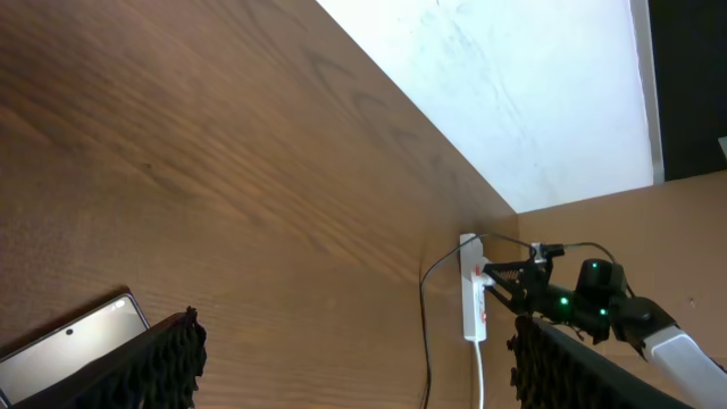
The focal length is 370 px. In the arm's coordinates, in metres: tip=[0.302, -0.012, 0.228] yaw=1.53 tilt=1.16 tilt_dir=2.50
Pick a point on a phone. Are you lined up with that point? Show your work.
Phone: at (39, 365)
Spot straight below the gripper: (62, 345)
Gap right in the picture: about -0.009 m
Gap up in the picture: about -0.011 m
Picture right, in the arm's axes = (cos(yaw), sin(yaw)) = (cos(1.53), sin(1.53)) = (0.041, 0.999)
Picture up, in the arm's axes = (-sin(yaw), cos(yaw)) = (-0.999, 0.041)
Move = gap right * picture right + gap up * picture up = -0.009 * (0.041, 0.999) + (-0.011) * (-0.999, 0.041) = (0.011, -0.009) m
Goal = tip + move = (0.302, -0.012) + (0.011, -0.009) = (0.313, -0.021) m
Distance to move = sqrt(0.011^2 + (-0.009)^2) = 0.014 m
Lined up (within 0.02 m)? 0.014 < 0.02, so yes
